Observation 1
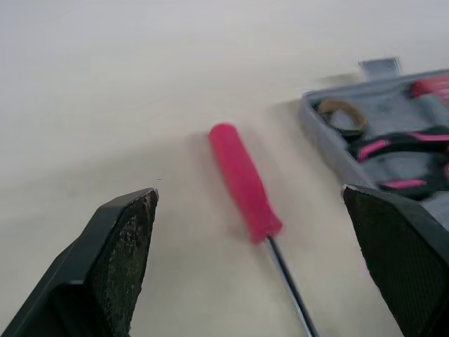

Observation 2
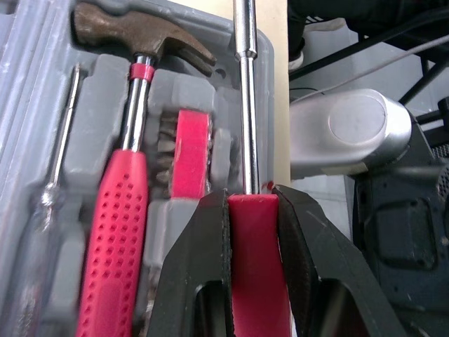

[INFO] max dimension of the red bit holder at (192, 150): 4 centimetres
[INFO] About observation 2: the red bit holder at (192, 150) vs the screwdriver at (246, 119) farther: the red bit holder
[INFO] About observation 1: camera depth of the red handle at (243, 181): 17 centimetres
